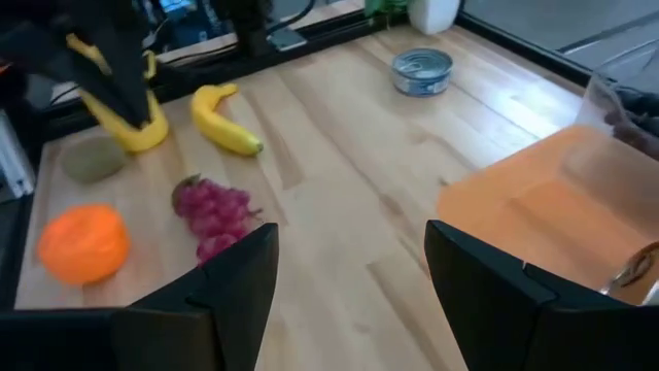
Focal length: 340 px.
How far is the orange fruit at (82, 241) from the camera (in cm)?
32.6
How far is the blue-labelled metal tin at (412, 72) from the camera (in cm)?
46.9
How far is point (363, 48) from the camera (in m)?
0.601
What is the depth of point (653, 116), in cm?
34.0
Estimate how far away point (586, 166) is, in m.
0.333
